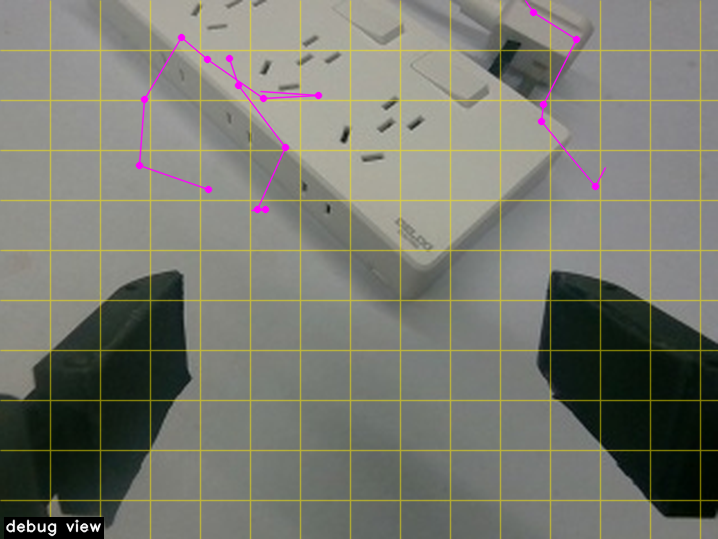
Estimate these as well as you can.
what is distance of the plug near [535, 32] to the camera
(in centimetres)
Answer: 20.0 centimeters
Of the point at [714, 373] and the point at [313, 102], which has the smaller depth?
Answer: the point at [714, 373]
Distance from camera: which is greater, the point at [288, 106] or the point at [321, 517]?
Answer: the point at [288, 106]
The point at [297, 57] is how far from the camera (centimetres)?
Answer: 19.0 centimeters
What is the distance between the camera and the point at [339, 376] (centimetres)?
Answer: 16.3 centimeters
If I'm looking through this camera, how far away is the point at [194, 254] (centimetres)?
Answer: 17.6 centimeters
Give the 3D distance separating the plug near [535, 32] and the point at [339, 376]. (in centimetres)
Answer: 15.5 centimeters
